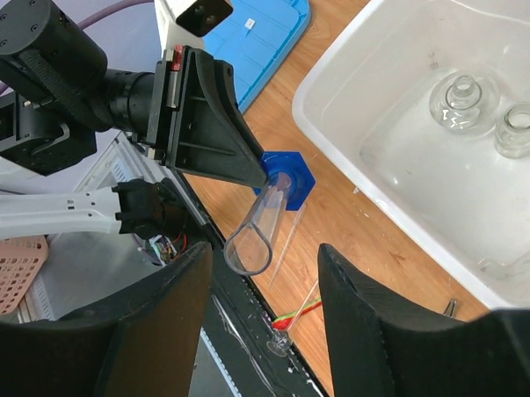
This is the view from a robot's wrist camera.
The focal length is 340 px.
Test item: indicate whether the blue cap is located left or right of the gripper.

For the blue cap, it's right.

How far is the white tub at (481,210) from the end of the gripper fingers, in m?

Approximately 0.394m.

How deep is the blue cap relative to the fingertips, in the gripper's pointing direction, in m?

0.129m forward.

